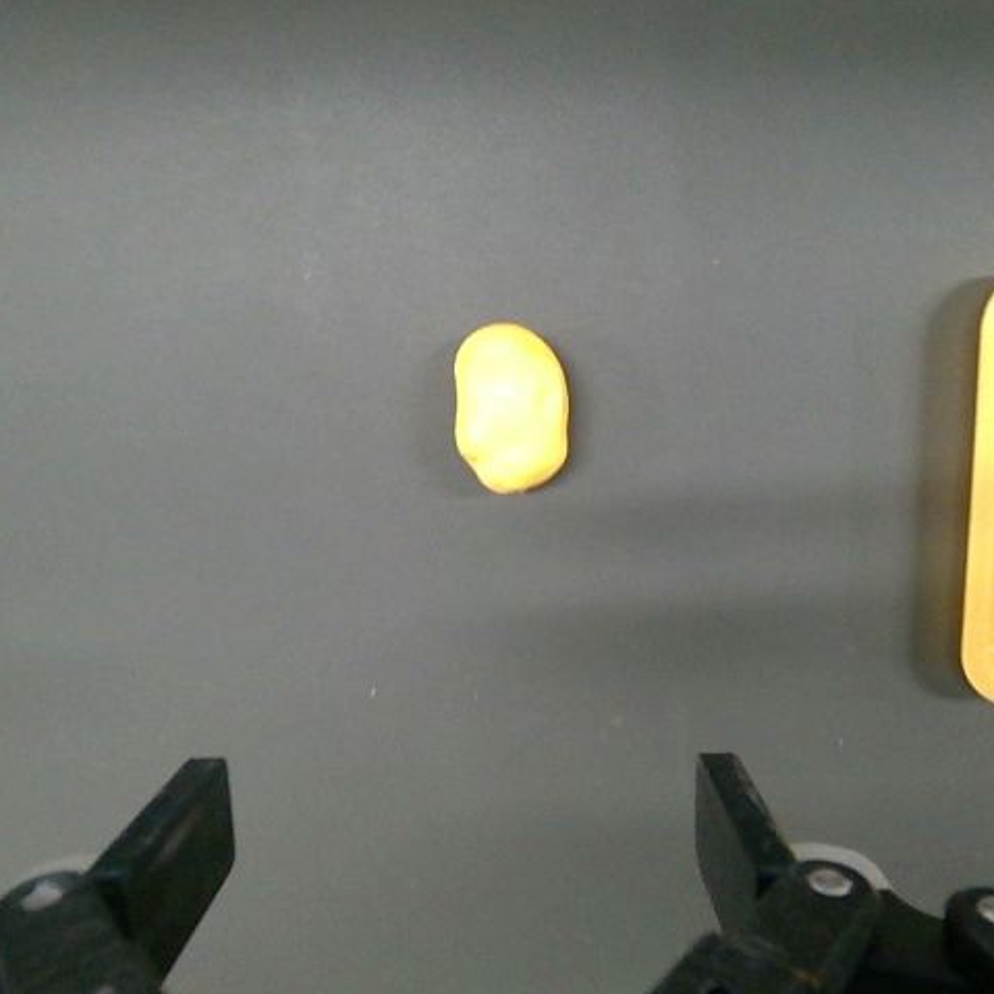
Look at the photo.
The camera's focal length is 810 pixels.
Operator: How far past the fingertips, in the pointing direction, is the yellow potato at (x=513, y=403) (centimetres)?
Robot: 27.6 cm.
